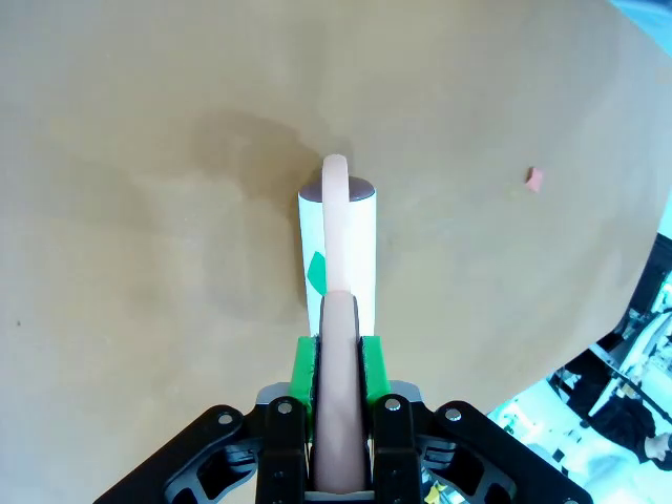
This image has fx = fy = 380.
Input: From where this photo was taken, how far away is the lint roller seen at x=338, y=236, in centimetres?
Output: It's about 15.2 cm away.
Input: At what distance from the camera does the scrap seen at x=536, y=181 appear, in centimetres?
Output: It's 31.7 cm away.
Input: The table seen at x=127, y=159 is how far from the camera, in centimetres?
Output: I'd estimate 17.1 cm.
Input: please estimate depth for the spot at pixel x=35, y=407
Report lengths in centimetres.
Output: 20.1 cm.
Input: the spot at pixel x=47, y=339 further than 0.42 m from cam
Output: No
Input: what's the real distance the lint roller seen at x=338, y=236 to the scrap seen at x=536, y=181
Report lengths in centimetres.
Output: Roughly 25.6 cm.
